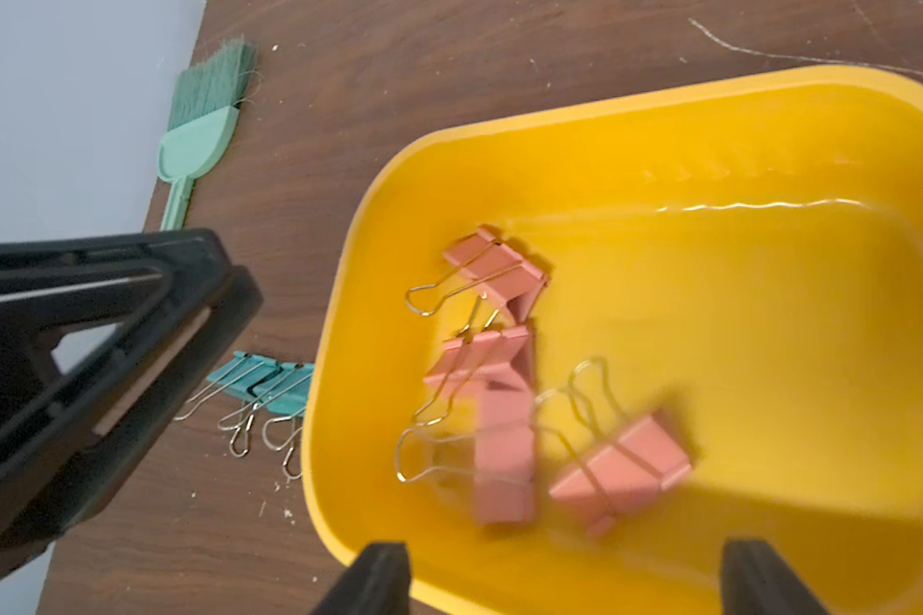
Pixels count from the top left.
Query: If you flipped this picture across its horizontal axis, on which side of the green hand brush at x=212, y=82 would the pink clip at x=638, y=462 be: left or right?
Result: Right
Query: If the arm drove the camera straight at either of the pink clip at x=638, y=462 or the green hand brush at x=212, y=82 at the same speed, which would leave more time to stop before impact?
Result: The green hand brush
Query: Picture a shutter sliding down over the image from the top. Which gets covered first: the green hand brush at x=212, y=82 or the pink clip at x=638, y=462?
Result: The green hand brush
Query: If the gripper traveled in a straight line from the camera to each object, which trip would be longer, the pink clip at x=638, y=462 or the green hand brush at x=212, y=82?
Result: The green hand brush
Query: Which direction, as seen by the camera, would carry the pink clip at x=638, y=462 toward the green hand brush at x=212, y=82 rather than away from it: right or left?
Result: Left
